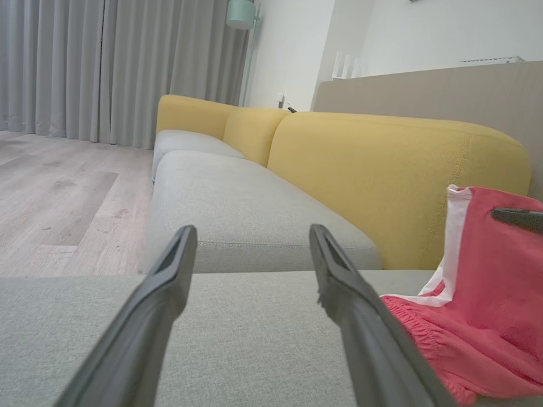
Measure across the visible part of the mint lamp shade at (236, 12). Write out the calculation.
True size ≈ 29.5 cm
Edges: (226, 11), (256, 16)
Size in pixels = √((256 - 226)² + (16 - 11)²) = 30 px
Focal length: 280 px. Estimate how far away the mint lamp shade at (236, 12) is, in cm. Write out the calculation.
Distance from the camera = focal length × true size / size in pixels = 280 × 29.5 / 30 = 275.3 cm
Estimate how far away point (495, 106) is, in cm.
82.4
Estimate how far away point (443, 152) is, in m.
0.66
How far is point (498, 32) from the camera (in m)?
1.03
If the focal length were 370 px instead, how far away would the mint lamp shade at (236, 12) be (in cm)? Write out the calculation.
Distance from the camera = focal length × true size / size in pixels = 370 × 29.5 / 30 = 363.8 cm
